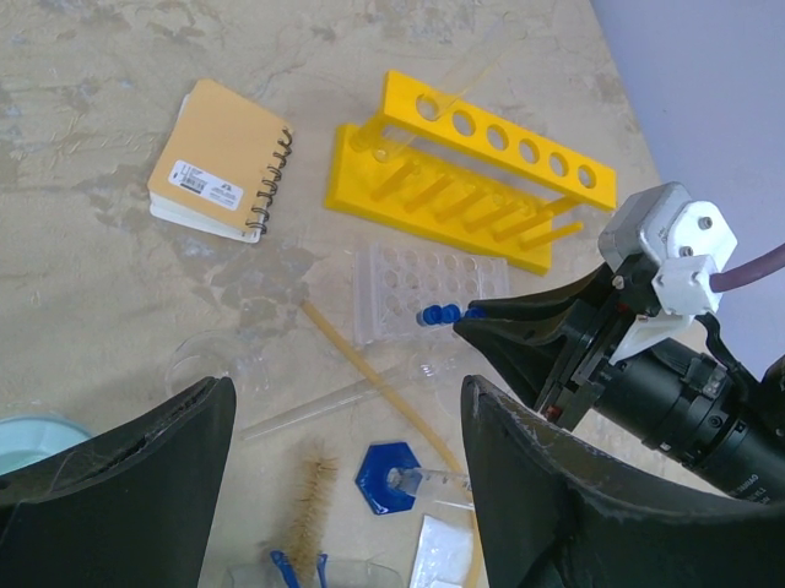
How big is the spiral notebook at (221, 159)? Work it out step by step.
Physical size ≈ 8.3 cm
Opposite edges: (167, 143), (280, 177)
Size in pixels = √((280 − 167)² + (177 − 143)²) = 118 px
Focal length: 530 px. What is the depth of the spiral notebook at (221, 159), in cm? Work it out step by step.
Depth = focal length × physical size ÷ size in pixels = 530 × 8.3 ÷ 118 = 37.3 cm
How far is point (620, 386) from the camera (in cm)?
27.3
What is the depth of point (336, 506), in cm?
38.5
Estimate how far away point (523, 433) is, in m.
0.098
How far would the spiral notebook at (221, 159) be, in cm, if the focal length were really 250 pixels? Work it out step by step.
Depth = focal length × physical size ÷ size in pixels = 250 × 8.3 ÷ 118 = 17.6 cm
